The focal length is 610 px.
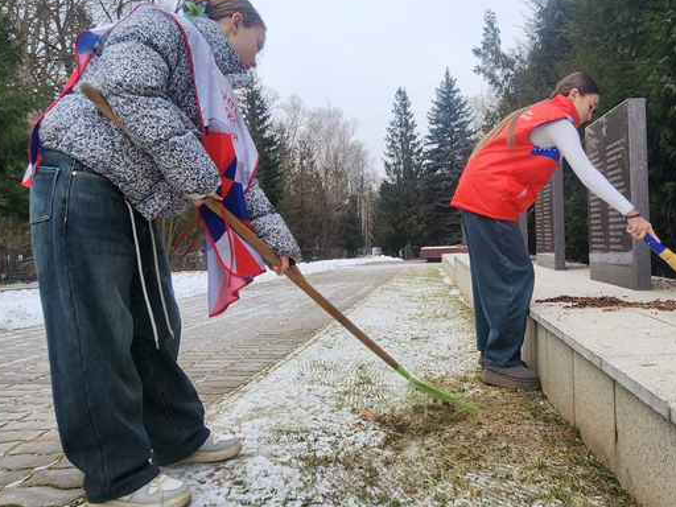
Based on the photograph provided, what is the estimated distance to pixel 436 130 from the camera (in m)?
47.1

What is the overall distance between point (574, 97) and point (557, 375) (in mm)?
1656

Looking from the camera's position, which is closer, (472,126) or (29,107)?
(29,107)

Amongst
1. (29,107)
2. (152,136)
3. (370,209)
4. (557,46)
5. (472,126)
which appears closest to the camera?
(152,136)

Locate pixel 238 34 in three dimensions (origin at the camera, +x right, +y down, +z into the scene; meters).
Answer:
(-0.35, -0.81, 2.28)

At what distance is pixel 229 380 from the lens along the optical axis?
161 inches

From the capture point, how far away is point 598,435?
7.31 feet

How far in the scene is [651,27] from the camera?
23.5ft

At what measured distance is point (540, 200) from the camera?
11.9 metres

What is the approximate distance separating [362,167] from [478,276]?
176 ft

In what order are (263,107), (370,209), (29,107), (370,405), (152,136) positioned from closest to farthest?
(152,136), (370,405), (29,107), (263,107), (370,209)

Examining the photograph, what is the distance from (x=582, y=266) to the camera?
1120cm

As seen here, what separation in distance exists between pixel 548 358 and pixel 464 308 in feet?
14.7

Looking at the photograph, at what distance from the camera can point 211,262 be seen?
2.35 m

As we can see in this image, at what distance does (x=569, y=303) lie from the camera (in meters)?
4.30

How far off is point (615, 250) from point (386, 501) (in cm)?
526

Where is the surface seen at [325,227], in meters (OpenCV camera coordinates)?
(-0.70, -1.89, 44.49)

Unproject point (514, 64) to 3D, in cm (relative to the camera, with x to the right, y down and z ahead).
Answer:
(832, -888, 2760)

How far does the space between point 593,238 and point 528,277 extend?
453 centimetres

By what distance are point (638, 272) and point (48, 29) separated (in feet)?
65.5

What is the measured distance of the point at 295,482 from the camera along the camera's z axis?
217 cm

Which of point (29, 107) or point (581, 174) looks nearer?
point (581, 174)

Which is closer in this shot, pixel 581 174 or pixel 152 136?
pixel 152 136
